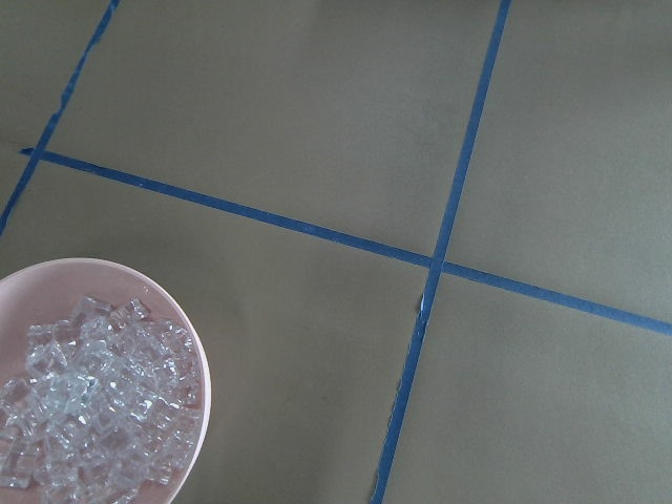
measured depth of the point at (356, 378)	41 centimetres.
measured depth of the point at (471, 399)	41 centimetres.
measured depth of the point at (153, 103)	49 centimetres.
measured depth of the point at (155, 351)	38 centimetres.
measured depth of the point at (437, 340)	42 centimetres.
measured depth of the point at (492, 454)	39 centimetres.
